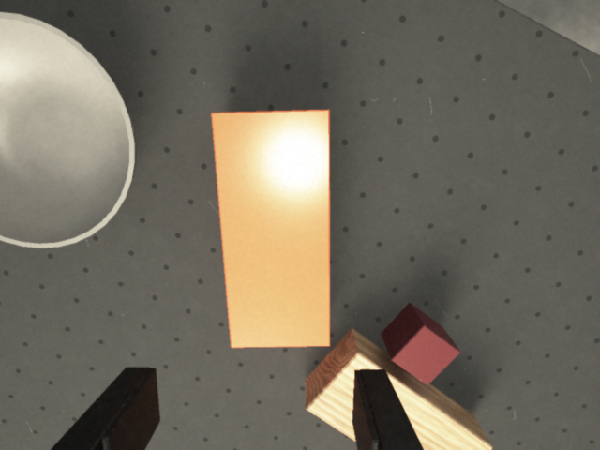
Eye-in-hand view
| point (452, 409) distance to camera | 0.264 meters |
| spatial distance the box @ (275, 225) to the bowl @ (58, 138) | 0.162 meters |
| camera-to-block @ (419, 344) distance | 0.232 meters |
| depth of the box @ (275, 225) | 0.210 meters |
| depth of point (289, 69) | 0.222 meters |
